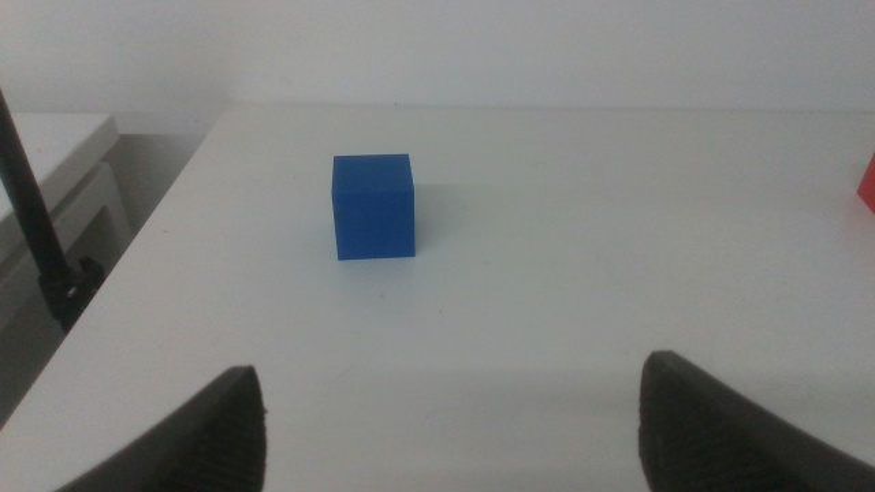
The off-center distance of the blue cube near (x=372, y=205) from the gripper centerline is 43 millimetres left.
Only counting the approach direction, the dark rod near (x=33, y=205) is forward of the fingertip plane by 313 millimetres.
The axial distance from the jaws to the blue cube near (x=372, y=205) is 262 millimetres.
